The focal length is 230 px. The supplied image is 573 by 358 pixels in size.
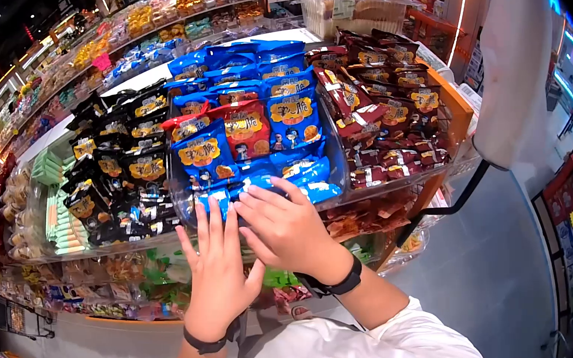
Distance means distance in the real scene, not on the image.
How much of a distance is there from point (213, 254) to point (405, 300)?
0.336 m

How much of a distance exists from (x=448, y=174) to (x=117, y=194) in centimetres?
74.3

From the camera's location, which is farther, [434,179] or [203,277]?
[434,179]

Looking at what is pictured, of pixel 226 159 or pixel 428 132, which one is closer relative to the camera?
pixel 226 159

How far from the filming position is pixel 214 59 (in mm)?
340

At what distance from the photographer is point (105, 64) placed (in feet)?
5.115

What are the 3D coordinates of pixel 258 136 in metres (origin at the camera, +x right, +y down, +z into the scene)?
(-0.043, -0.066, 0.349)

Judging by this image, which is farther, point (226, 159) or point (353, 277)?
point (226, 159)

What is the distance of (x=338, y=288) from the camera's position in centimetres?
29.5

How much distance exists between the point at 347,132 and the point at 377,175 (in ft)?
0.336

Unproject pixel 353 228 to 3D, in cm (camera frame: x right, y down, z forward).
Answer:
(15.9, 11.5, 51.4)

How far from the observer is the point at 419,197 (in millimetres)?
543

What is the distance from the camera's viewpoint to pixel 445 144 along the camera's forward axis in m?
0.374

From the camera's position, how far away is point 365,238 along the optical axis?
81.9 cm

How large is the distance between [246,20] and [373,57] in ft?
6.366

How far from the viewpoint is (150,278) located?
0.537 metres

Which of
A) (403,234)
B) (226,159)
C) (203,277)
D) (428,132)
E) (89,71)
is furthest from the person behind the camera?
(89,71)

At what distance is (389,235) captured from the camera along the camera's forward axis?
2.621 feet

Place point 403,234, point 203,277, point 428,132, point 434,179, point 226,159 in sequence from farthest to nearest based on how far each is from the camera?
point 403,234
point 434,179
point 428,132
point 226,159
point 203,277

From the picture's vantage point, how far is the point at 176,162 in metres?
0.339

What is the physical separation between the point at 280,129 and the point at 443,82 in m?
0.350

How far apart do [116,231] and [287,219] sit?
0.323 metres

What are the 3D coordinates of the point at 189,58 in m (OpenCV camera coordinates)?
(-0.169, -0.219, 0.341)
